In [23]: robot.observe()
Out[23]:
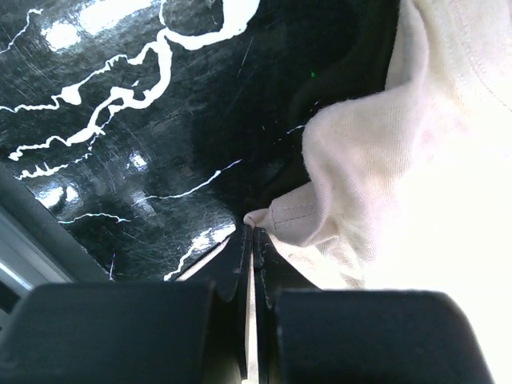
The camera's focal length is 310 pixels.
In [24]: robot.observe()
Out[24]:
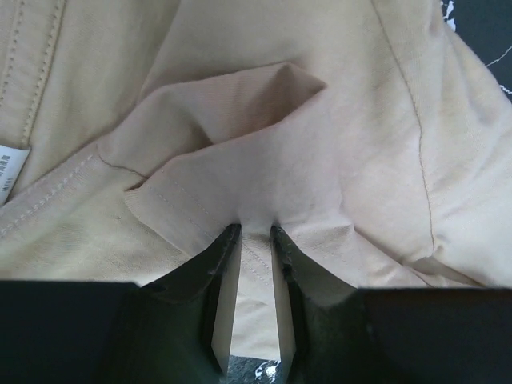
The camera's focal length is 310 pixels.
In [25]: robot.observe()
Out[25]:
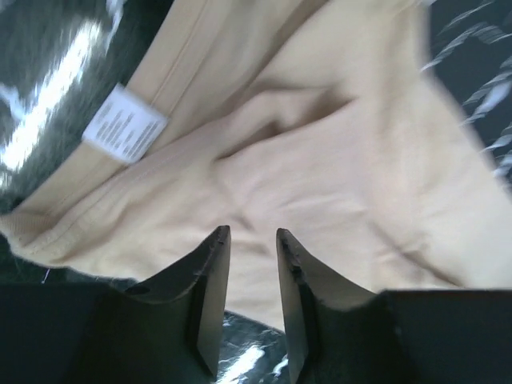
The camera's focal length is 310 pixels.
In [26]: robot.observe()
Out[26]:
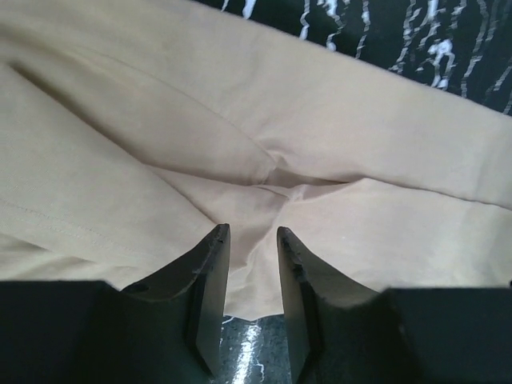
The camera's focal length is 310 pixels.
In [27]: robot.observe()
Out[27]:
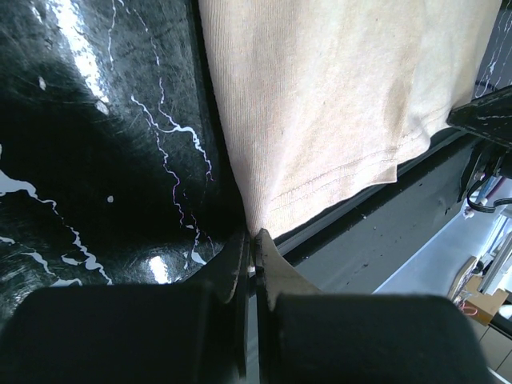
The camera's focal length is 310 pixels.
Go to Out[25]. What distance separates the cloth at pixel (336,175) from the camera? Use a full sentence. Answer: Relative to the camera, the cloth at pixel (336,175) sits at a depth of 20 centimeters.
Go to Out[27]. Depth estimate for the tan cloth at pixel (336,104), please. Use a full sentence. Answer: Seen from the camera, the tan cloth at pixel (336,104) lies at a depth of 15 centimeters.
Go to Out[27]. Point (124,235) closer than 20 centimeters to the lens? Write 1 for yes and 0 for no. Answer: 1
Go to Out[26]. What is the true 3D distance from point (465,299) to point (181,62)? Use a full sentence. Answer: distance from point (465,299) to point (181,62) is roughly 19 centimeters
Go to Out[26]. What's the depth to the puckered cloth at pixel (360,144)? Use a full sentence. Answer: The puckered cloth at pixel (360,144) is at a depth of 26 centimeters.
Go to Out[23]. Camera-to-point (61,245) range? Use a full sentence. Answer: The image puts point (61,245) at a depth of 17 centimeters.
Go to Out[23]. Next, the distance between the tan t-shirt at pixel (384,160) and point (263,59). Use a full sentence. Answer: The vector from the tan t-shirt at pixel (384,160) to point (263,59) has a length of 6 centimeters.
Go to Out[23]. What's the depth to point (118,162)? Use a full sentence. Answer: Point (118,162) sits 13 centimeters from the camera.
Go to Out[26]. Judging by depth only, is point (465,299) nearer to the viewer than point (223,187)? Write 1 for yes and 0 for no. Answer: 1
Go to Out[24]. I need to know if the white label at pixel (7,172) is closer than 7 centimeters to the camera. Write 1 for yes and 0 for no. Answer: 0
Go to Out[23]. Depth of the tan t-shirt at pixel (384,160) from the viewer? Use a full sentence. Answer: The distance between the lens and the tan t-shirt at pixel (384,160) is 12 centimeters.
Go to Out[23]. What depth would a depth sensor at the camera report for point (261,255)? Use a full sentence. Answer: The z-distance from the camera to point (261,255) is 10 centimeters.
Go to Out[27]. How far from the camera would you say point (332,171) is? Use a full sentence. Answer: The distance from the camera to point (332,171) is 17 centimeters.
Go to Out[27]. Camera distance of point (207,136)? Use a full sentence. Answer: The camera sees point (207,136) at a depth of 12 centimeters.
